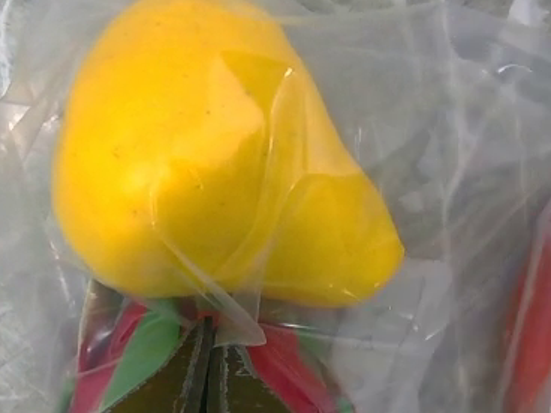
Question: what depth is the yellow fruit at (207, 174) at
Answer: 117 millimeters

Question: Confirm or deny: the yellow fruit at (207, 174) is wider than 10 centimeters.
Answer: no

